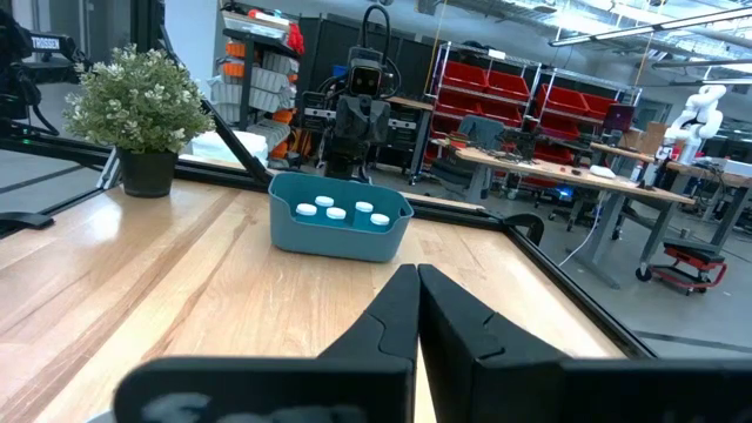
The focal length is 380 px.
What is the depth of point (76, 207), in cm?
52.1
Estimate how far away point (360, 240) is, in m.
0.519
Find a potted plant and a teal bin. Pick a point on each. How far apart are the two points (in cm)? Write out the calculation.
Potted plant: pixel (134, 112), depth ~ 50.9 cm
Teal bin: pixel (299, 236), depth ~ 50.8 cm
Gap in the image plane ~ 28.0 cm
Depth gap = 50.9 - 50.8 = 0.1 cm
Total distance = sqrt(gap in the image plane**2 + depth gap**2) = sqrt(28.0**2 + 0.1**2) = 28.0 cm
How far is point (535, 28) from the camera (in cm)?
494.6
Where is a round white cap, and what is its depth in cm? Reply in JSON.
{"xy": [380, 219], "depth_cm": 53.8}
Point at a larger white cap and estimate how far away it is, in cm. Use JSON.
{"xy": [324, 201], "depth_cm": 55.7}
